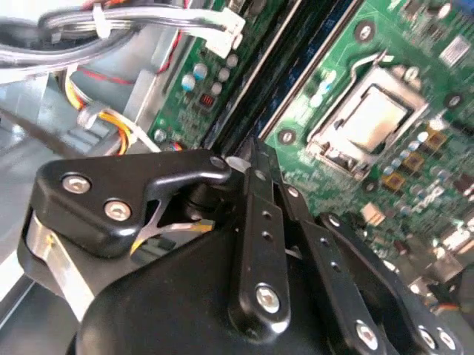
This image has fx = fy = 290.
Question: Could you estimate how far the processor socket near (381, 106) is from the camera? [inches] Say it as you would aloud.
Answer: Seven inches.

Question: Length of the processor socket near (381, 106) (longest side)? [inches] Say it as you would aloud.
Answer: Three inches.

Question: Report the depth value at the motherboard near (371, 132). [inches] Say it as you would aloud.
Answer: Seven inches.

